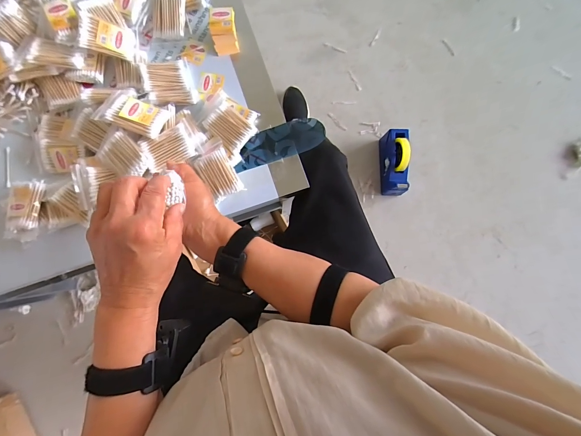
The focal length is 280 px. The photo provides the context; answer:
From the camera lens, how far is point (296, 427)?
0.556ft

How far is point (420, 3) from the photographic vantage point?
108.4 centimetres

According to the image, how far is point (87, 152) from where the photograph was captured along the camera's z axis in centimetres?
45.2

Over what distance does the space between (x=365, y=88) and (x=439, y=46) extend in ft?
1.05

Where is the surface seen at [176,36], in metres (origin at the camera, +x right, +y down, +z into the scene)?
(-0.205, -0.325, 0.498)

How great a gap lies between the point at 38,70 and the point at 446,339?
26.61 inches

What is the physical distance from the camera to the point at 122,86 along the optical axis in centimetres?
48.0

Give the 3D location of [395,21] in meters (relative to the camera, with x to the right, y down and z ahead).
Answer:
(0.408, -0.768, 1.086)

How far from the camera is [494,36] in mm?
1114

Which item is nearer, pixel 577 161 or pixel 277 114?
pixel 277 114

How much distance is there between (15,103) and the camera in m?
0.48

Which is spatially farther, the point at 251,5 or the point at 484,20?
the point at 484,20

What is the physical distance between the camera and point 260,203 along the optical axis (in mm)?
488

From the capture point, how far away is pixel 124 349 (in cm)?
25.2

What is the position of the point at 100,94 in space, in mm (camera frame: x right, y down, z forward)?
(-297, -193, 435)

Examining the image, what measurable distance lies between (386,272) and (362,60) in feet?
2.89

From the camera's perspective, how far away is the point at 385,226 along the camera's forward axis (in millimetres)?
916

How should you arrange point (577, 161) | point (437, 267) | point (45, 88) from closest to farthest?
1. point (45, 88)
2. point (437, 267)
3. point (577, 161)

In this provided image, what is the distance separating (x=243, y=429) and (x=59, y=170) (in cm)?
49.7

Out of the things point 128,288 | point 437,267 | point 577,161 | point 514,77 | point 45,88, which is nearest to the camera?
point 128,288

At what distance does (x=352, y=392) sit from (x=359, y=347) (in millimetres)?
37

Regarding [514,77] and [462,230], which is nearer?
[462,230]

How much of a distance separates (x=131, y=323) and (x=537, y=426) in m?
0.30
